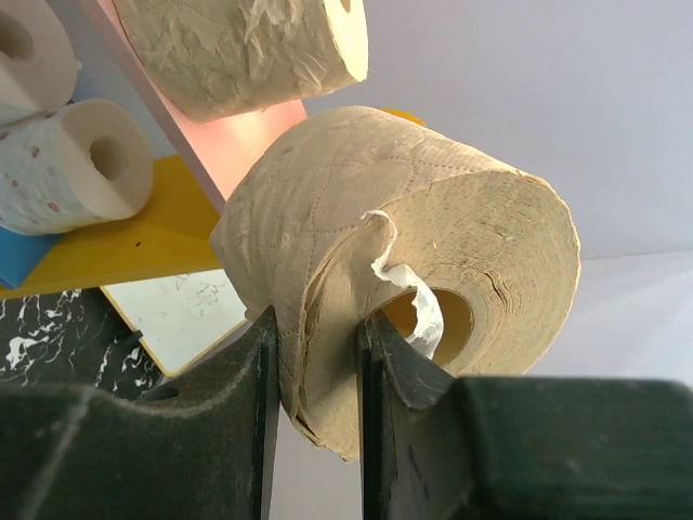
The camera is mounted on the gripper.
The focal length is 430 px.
From the viewpoint of this shot, is the roll at [433, 228] under 0.2 m away? (Y/N)
Y
What's the distance to the spot at pixel [131, 174] from the camera position in m?
0.406 m
Which is further into the scene, the spot at pixel [323, 390] or the spot at pixel [383, 99]?
the spot at pixel [383, 99]
